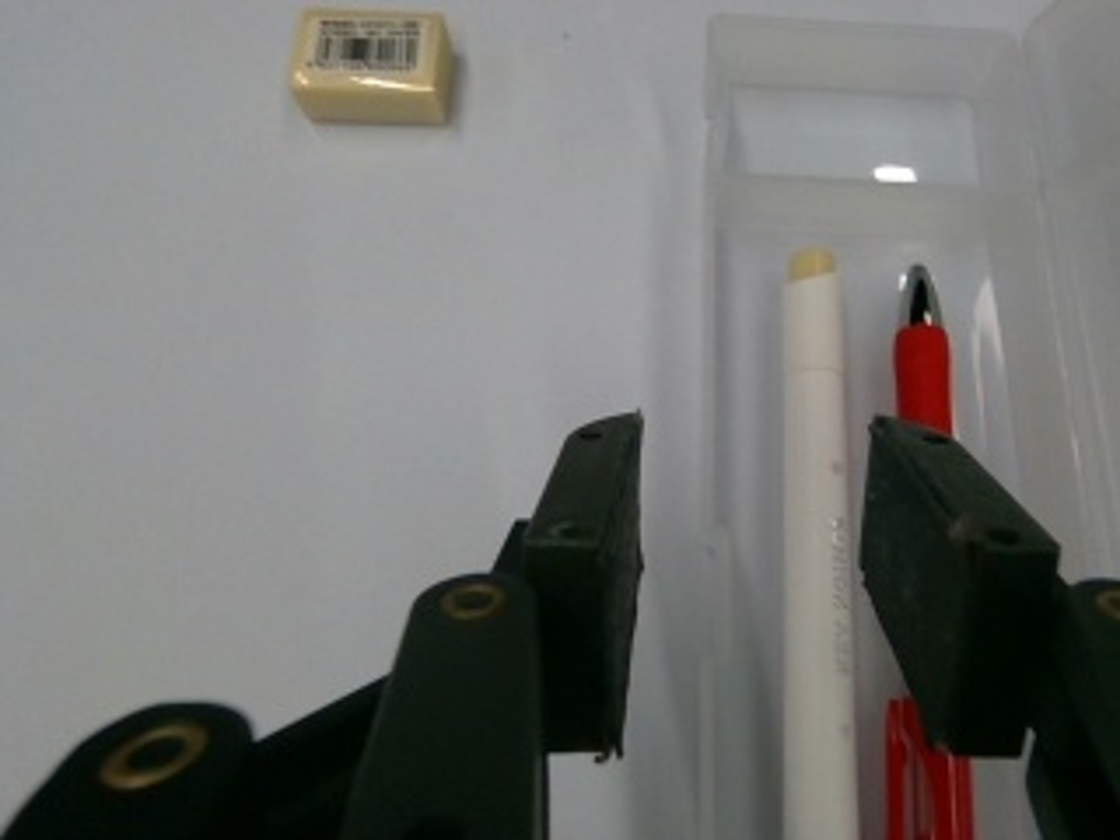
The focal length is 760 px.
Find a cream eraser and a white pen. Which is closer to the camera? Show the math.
Cream eraser: pixel (372, 57), depth ≈ 17.0 cm
White pen: pixel (820, 789), depth ≈ 13.6 cm
Comparison: 13.6 < 17.0
Closer: white pen
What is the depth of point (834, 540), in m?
0.147
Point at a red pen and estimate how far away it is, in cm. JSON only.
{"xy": [929, 778], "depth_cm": 13.4}
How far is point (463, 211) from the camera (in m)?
0.174
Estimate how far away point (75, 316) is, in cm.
16.2
